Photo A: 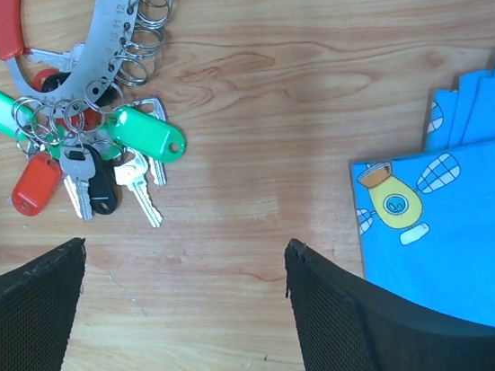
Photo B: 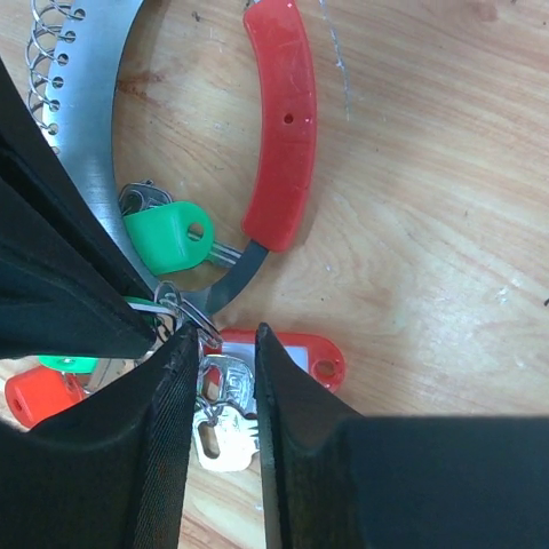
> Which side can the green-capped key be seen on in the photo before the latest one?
left
